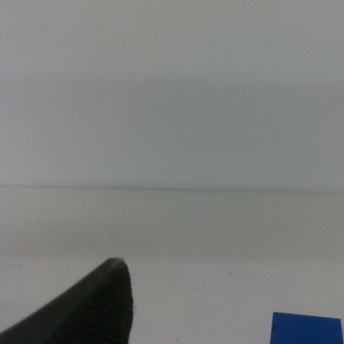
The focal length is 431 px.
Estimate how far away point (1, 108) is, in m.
0.642
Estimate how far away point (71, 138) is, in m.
0.652
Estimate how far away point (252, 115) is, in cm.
62.6
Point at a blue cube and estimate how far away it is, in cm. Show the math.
Pixel: (308, 328)
Edge pixels: (271, 327), (341, 327)
Size in the image = 341 - 271 = 70 px
Physical size ~ 5.2 cm
Depth = focal length * physical size / size in the image = 431 * 5.2 / 70 = 32.0 cm
